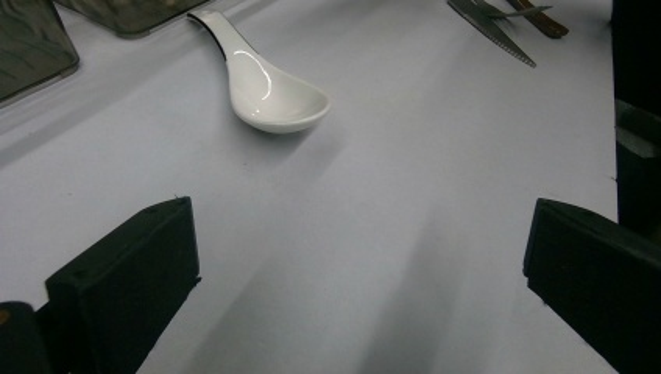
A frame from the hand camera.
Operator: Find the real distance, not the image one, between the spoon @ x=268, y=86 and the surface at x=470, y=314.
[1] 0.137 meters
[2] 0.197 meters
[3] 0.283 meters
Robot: 1
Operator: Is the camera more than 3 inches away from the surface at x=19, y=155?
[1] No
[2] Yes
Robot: 2
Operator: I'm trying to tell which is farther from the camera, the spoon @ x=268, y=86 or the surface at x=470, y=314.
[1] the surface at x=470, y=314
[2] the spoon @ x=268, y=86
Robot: 2
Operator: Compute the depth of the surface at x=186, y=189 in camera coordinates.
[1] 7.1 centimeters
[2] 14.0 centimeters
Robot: 2
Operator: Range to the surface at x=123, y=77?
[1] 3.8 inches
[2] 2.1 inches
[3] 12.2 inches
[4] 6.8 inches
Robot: 4
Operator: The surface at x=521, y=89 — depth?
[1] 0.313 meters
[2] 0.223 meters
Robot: 2
